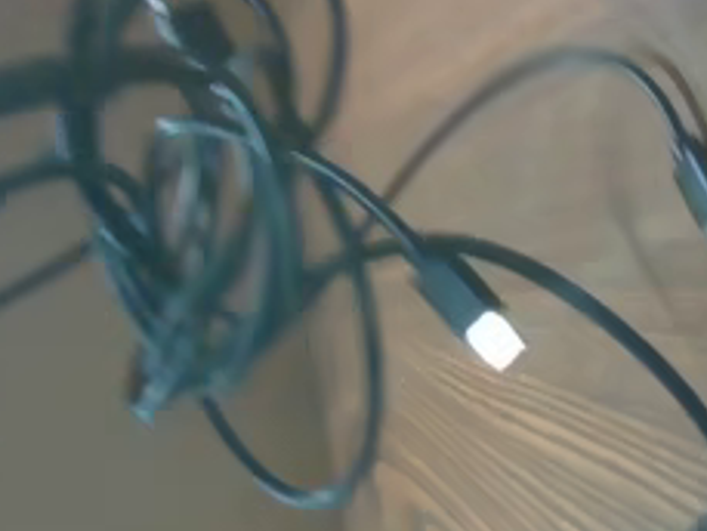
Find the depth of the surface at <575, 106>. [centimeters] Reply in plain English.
31.0 centimetres.
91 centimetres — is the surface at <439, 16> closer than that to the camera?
Yep
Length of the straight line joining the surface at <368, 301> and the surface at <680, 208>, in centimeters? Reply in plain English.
Roughly 41.5 centimetres in a straight line.
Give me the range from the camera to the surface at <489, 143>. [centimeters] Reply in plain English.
It's roughly 39.2 centimetres from the lens.
